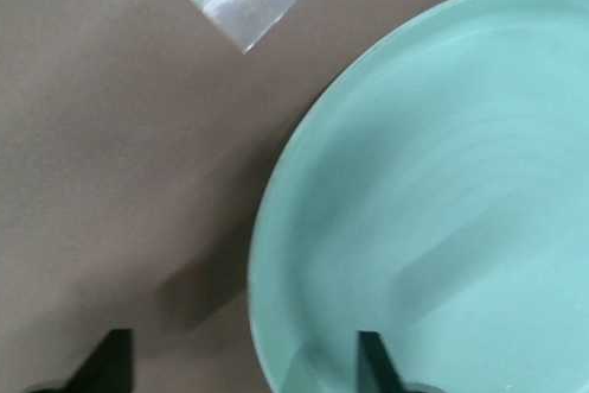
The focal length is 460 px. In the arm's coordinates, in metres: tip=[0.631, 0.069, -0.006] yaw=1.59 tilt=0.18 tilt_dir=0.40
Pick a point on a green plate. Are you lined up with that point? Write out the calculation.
Green plate: at (460, 228)
Spot straight below the gripper: (245, 345)
Error right in the picture ≈ 0.078 m
Error up in the picture ≈ 0.041 m
Picture right, in the arm's axes = (cos(yaw), sin(yaw)) = (cos(1.59), sin(1.59)) = (-0.019, 1.000)
Picture up, in the arm's axes = (-sin(yaw), cos(yaw)) = (-1.000, -0.019)
Move = error right × picture right + error up × picture up = 0.078 × (-0.019, 1.000) + 0.041 × (-1.000, -0.019) = (-0.042, 0.077) m
Goal = tip + move = (0.631, 0.069) + (-0.042, 0.077) = (0.589, 0.146) m
Distance to move = √((-0.042)² + 0.077²) = 0.088 m
Lined up (within 0.02 m)? 0.088 ≥ 0.02, so no
